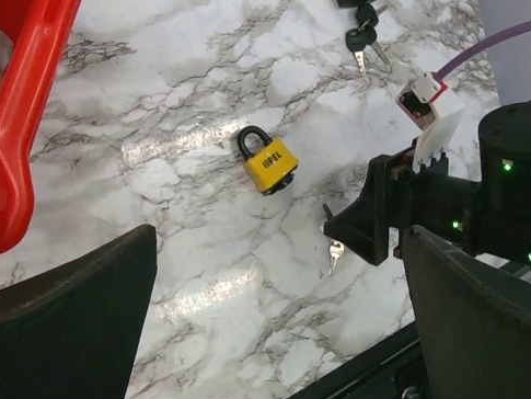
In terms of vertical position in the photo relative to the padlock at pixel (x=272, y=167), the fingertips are further down.
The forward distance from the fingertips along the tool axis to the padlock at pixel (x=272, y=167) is 20.6 centimeters.
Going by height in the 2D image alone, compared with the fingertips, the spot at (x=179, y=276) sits lower.
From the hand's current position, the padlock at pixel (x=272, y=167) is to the left.
